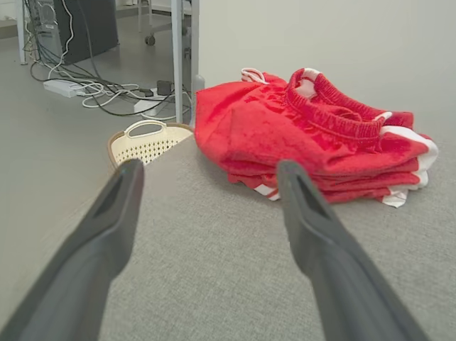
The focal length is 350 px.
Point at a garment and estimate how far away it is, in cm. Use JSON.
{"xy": [315, 140], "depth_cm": 30.8}
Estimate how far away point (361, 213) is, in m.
0.313
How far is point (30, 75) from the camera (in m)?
1.781
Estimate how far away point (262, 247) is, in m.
0.282
